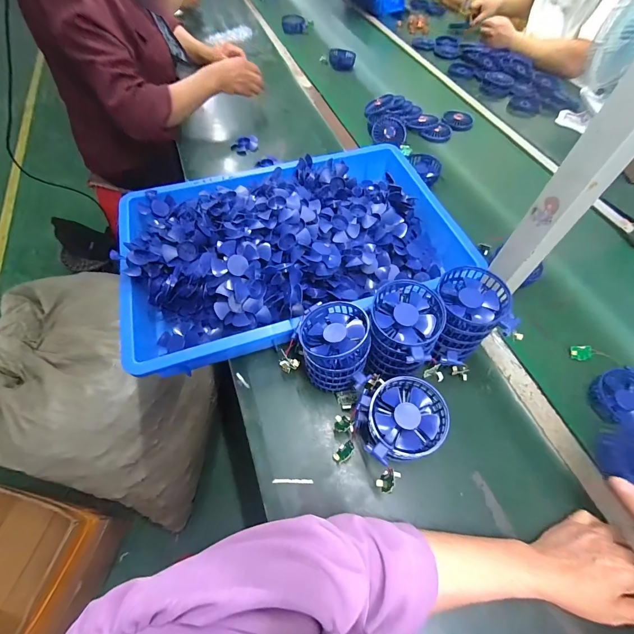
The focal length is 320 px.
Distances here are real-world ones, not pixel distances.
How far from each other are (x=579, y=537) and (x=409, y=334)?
304mm

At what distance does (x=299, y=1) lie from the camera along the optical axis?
125.8 cm

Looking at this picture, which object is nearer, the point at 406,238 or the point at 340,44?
the point at 406,238

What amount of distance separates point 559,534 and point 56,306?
1.319m

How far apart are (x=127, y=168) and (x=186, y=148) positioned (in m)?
0.469

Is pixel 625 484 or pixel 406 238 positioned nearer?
pixel 625 484

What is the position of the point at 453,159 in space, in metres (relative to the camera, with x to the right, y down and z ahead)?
(0.345, -0.401, 0.800)

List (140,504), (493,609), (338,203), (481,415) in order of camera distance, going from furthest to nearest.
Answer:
(140,504) → (338,203) → (481,415) → (493,609)

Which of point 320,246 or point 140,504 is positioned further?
point 140,504

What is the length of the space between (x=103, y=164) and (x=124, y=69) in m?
0.426

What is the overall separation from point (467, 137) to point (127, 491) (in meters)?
1.301

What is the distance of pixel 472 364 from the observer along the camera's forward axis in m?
0.505

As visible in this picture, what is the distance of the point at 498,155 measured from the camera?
0.781 m

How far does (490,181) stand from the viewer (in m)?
0.746

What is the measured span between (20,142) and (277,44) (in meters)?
1.524

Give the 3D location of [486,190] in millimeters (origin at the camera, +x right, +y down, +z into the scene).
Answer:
(396, -296, 738)

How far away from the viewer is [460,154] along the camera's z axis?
0.803m

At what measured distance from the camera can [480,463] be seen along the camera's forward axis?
1.457 ft

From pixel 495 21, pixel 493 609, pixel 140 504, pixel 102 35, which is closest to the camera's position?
pixel 493 609

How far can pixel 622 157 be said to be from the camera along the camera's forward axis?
11.56 inches

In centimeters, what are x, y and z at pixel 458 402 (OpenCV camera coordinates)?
(21.5, 13.0, 48.0)

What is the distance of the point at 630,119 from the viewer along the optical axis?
0.268 m

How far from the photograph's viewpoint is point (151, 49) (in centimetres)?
75.3
